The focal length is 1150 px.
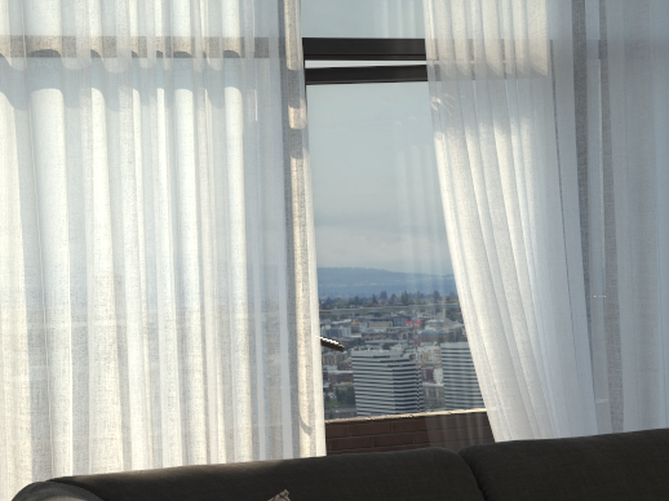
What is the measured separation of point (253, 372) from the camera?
405cm

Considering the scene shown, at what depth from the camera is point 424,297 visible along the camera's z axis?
469 cm

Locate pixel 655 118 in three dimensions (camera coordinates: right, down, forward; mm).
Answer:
(1236, -509, 4566)

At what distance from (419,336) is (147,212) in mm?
1317

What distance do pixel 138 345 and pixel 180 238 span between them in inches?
16.9

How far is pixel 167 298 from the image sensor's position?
4100 millimetres

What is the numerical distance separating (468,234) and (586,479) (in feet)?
5.48

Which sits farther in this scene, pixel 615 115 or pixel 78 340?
pixel 615 115

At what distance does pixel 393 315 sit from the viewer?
4.67 metres

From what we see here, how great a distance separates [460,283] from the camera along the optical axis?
420cm

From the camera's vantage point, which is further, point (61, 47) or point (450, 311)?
point (450, 311)

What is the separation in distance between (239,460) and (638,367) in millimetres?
1619

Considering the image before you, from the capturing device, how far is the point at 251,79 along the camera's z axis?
4070 mm

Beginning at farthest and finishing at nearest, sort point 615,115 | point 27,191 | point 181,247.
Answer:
1. point 615,115
2. point 181,247
3. point 27,191

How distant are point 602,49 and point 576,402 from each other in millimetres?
1360

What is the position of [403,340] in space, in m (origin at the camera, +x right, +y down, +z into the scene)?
(0.28, 0.37, 4.68)

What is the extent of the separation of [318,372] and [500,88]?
4.08 ft

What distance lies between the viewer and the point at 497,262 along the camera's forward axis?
4225 mm

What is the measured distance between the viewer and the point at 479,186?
4254mm

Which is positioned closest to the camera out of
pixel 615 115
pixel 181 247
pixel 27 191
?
pixel 27 191

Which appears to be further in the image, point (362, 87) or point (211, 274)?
point (362, 87)

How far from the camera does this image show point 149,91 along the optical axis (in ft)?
13.0

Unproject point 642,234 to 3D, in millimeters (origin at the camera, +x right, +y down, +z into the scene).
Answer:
(1183, -59, 4528)
